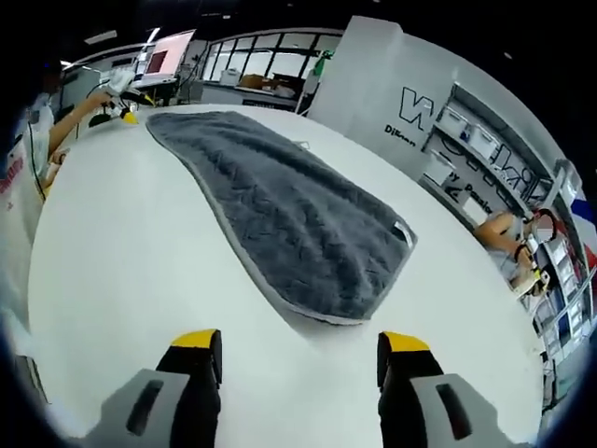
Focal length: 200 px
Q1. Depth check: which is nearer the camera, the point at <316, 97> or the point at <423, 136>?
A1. The point at <423, 136>

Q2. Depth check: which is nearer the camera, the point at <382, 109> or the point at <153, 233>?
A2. The point at <153, 233>

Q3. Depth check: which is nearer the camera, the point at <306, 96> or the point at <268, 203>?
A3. The point at <268, 203>

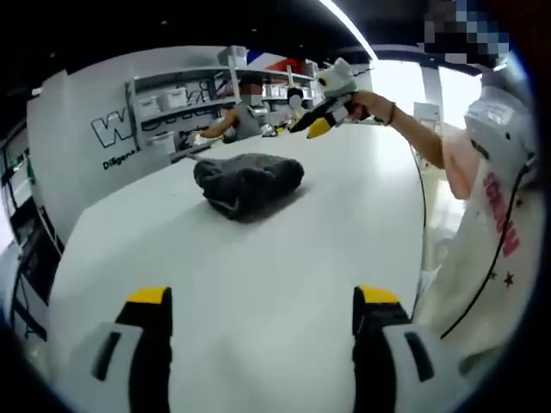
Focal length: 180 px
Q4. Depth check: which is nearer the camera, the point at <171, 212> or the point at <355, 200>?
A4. The point at <355, 200>

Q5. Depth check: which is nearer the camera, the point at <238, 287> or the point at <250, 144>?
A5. The point at <238, 287>

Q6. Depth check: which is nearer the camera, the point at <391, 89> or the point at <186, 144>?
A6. The point at <186, 144>

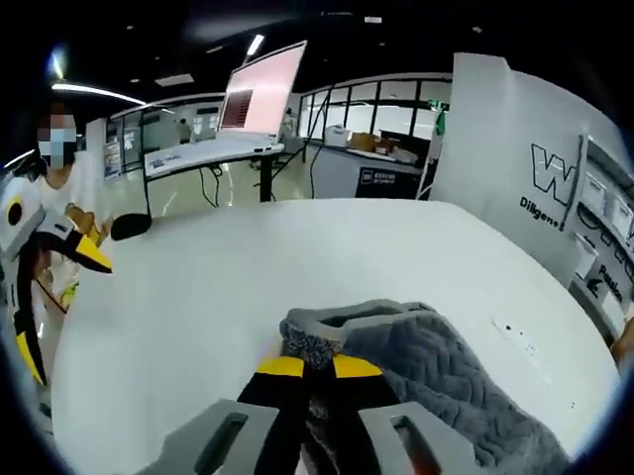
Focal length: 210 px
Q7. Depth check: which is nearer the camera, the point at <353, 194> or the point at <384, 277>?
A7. The point at <384, 277>

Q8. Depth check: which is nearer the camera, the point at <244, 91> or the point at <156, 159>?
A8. The point at <156, 159>

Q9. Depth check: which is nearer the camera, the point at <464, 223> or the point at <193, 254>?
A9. The point at <193, 254>

